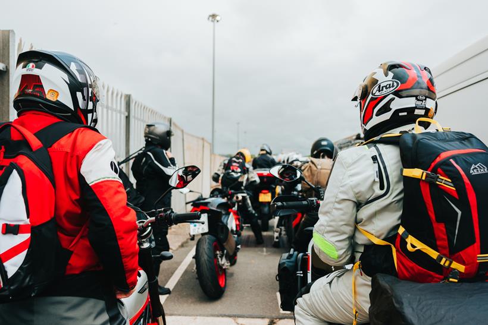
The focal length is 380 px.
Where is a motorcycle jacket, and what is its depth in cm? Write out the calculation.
Pixel: (90, 205)
Edges: (49, 114), (125, 290)
Size in pixels = √((125 - 49)² + (290 - 114)²) = 192 px
True size ≈ 71.6 cm
Distance = focal length × true size / size in pixels = 380 × 71.6 / 192 = 141.7 cm
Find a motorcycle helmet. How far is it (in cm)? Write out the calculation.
Pixel: (56, 86)
Edges: (15, 69), (96, 104)
Size in pixels = √((96 - 15)² + (104 - 69)²) = 88 px
True size ≈ 35.3 cm
Distance = focal length × true size / size in pixels = 380 × 35.3 / 88 = 152.4 cm
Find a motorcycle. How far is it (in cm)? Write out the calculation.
Pixel: (216, 238)
Edges: (211, 297), (221, 188)
Size in pixels = √((221 - 211)² + (297 - 188)²) = 109 px
True size ≈ 93.0 cm
Distance = focal length × true size / size in pixels = 380 × 93.0 / 109 = 324.2 cm
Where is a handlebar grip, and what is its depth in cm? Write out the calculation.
Pixel: (291, 205)
Edges: (274, 205), (309, 204)
Size in pixels = √((309 - 274)² + (205 - 204)²) = 35 px
True size ≈ 18.8 cm
Distance = focal length × true size / size in pixels = 380 × 18.8 / 35 = 204.1 cm
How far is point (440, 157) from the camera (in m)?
1.357
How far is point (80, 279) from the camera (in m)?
1.432
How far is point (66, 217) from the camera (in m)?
1.411
